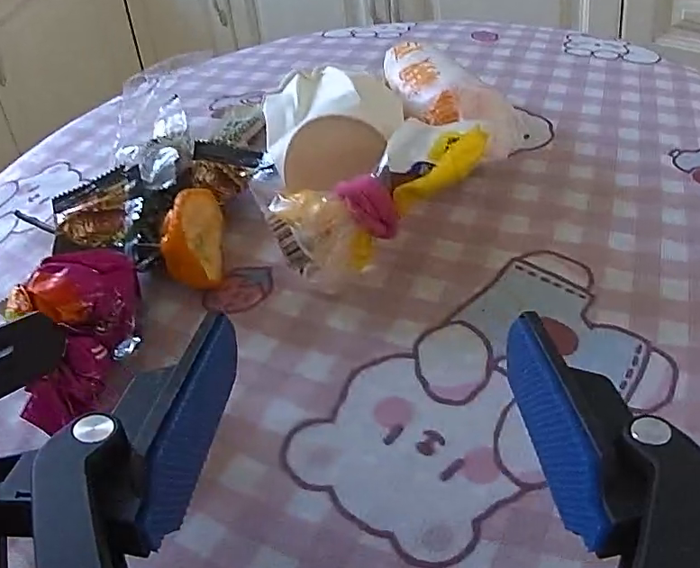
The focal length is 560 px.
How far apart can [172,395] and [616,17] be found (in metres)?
0.826

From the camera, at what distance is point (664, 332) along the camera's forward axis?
18.0 centimetres

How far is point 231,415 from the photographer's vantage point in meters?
0.184

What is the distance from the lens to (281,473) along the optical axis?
0.166 metres

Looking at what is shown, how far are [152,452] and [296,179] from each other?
0.169 meters

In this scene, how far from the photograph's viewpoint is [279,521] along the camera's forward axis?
0.504 ft

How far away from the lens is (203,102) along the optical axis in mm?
374

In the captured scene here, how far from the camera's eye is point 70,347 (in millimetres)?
175

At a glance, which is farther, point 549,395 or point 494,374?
point 494,374

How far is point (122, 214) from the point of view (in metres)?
0.235

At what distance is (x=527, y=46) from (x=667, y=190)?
0.198 metres

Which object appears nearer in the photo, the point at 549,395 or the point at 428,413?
the point at 549,395

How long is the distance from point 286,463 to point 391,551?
0.144ft

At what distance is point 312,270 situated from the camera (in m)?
0.207

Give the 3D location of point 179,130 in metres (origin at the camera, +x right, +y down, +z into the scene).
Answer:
(-0.106, -0.092, 0.324)

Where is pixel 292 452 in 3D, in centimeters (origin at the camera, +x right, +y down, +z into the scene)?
(-1.8, 5.4, 17.1)

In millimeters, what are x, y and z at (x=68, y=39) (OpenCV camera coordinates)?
(-712, -576, 1161)

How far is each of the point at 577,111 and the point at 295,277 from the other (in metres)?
0.201

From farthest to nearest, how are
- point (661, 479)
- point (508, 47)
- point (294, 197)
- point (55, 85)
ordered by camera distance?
1. point (55, 85)
2. point (508, 47)
3. point (294, 197)
4. point (661, 479)

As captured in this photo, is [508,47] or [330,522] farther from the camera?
[508,47]

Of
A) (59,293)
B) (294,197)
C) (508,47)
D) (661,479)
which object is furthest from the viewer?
(508,47)

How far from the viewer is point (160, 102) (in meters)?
0.386

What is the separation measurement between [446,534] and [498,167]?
0.187m
